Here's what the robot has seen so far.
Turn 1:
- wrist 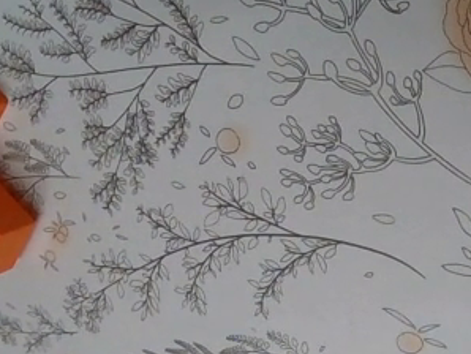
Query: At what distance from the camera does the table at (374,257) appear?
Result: 0.194 m
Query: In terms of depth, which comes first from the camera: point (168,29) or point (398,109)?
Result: point (398,109)
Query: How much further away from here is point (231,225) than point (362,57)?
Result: 0.036 m
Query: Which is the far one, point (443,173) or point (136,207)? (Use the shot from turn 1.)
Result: point (136,207)
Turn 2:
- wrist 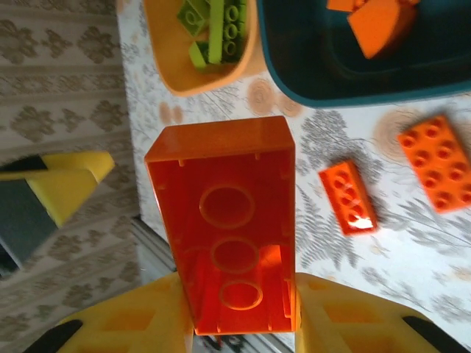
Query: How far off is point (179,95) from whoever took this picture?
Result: 0.308 m
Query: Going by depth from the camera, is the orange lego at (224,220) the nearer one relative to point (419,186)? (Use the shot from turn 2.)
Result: yep
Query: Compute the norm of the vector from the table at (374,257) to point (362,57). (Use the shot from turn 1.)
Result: 0.061 m
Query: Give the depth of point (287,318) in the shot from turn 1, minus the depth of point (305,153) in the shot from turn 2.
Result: -0.070 m
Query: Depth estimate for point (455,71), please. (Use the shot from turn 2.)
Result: 0.174 m
